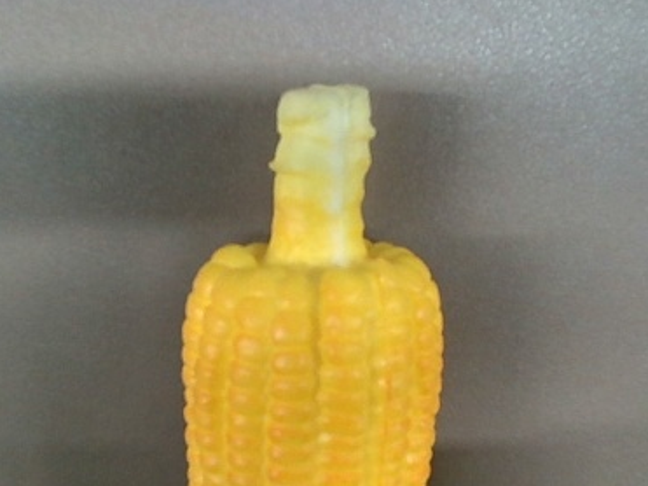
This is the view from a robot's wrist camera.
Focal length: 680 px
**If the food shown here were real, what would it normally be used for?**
It would normally be cooked and eaten.

**Compute the depth of the spot at pixel (606, 111) in camera coordinates. I need it in mm. No need to be exact. Return JSON.**
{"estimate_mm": 139}

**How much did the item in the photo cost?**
Can't tell from the photo.

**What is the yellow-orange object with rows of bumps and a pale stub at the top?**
It is an ear of corn, or a model of one.

